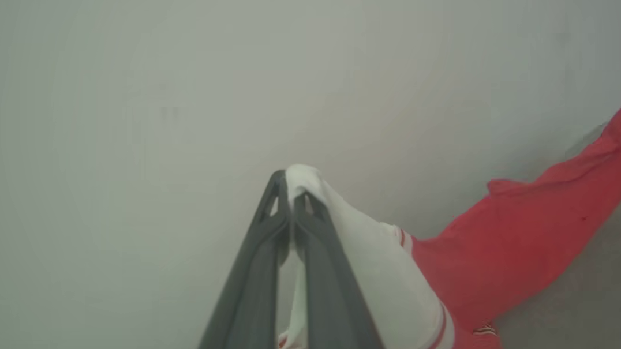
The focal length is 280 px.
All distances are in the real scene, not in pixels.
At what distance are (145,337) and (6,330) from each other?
172mm

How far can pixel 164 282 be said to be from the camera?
15.15 inches

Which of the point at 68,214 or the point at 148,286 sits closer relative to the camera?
the point at 68,214

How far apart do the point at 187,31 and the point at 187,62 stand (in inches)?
1.29

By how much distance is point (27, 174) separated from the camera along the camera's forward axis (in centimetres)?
29.3

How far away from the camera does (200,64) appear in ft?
1.01

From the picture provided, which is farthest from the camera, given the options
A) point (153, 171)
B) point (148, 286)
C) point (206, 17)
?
point (148, 286)

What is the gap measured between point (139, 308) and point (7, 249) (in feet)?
0.56

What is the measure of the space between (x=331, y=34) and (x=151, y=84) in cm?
21.9

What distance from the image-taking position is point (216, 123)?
13.14 inches

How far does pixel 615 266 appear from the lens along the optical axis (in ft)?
0.88

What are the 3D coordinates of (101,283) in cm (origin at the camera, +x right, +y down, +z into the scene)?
(-27.1, 14.2, 35.9)

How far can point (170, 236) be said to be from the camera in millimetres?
365

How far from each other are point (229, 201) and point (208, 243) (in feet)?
0.22

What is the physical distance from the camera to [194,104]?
0.32 metres

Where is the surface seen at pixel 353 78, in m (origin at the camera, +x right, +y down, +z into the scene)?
(0.057, -0.127, 0.367)

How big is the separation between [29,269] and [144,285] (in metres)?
0.13

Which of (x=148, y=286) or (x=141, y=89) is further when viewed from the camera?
(x=148, y=286)

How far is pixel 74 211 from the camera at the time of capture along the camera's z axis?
320mm

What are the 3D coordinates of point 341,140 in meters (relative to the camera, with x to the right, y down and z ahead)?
(0.043, -0.048, 0.390)

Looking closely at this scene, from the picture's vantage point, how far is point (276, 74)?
33.5 cm

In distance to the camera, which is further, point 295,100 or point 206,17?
point 295,100

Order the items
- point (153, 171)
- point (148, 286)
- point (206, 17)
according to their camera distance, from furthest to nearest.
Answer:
point (148, 286) > point (153, 171) > point (206, 17)
